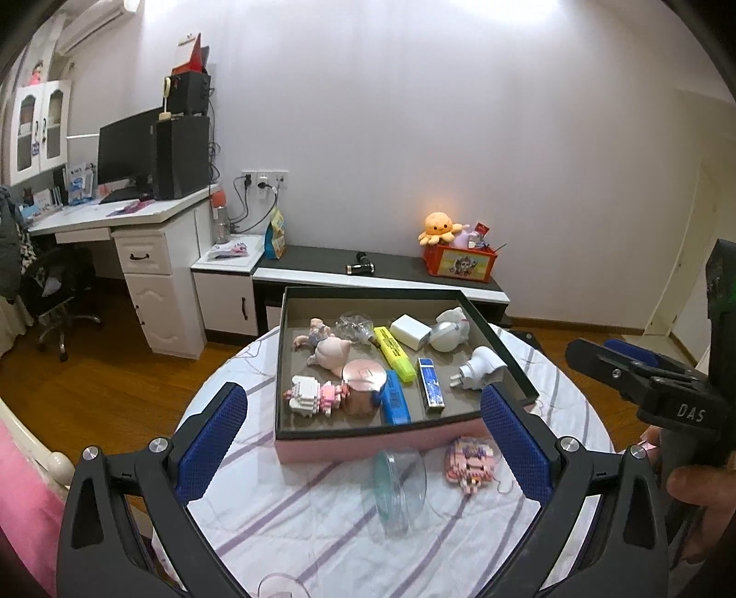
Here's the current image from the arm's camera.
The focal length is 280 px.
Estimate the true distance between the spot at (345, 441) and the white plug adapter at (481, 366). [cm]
18.9cm
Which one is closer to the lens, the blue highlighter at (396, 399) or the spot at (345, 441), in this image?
the spot at (345, 441)
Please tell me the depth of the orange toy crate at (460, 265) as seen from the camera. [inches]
50.9in
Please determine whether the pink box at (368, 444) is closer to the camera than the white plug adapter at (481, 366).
yes
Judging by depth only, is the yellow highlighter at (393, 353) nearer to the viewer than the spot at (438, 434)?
no
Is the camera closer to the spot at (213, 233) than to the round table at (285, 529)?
no
